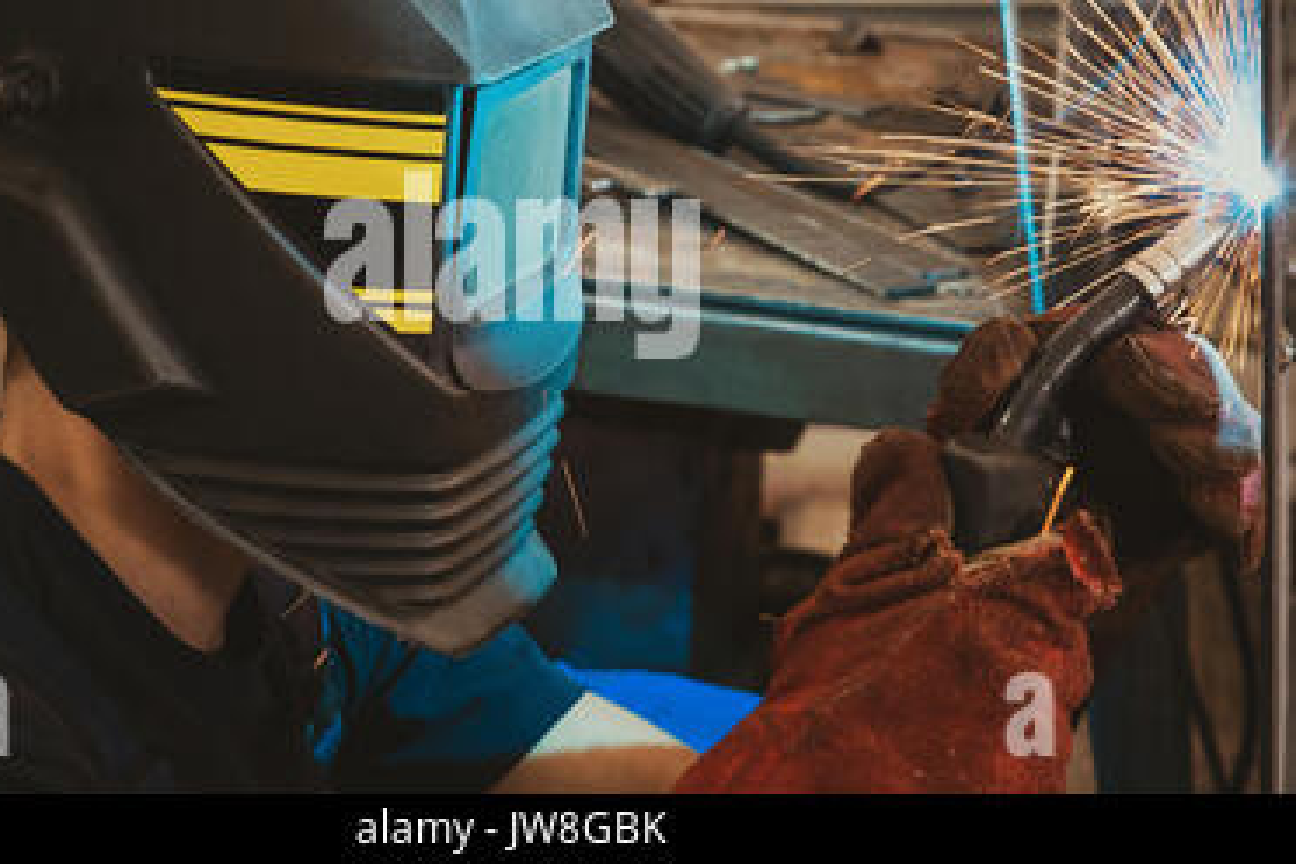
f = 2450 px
<question>Is the torch nozzle located at (1179, 256)'s width bigger than 4.5 cm?</question>
<answer>No</answer>
<question>Not the length, the width: how wide is the red leather glove located at (1008, 607), in cm?</question>
<answer>Looks like 12.9 cm.</answer>
<question>How far is the red leather glove located at (1008, 607) from where the picture was taken, in cm?</question>
<answer>About 96.2 cm from the camera.</answer>
